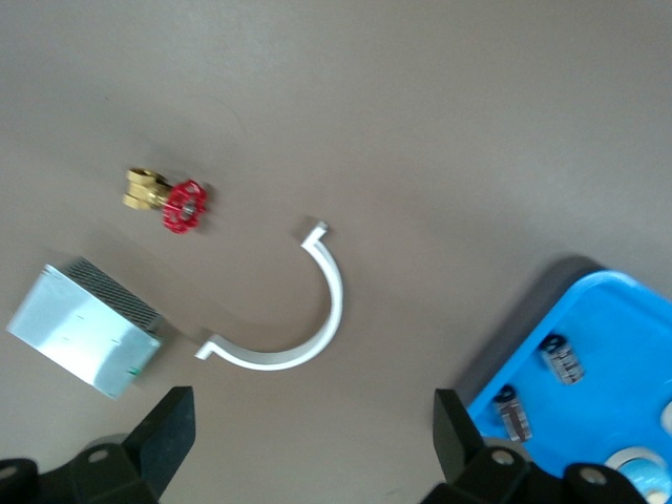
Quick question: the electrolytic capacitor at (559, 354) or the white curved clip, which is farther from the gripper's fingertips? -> The electrolytic capacitor.
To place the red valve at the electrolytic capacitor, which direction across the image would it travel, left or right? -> Right.
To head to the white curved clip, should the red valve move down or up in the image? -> Down.
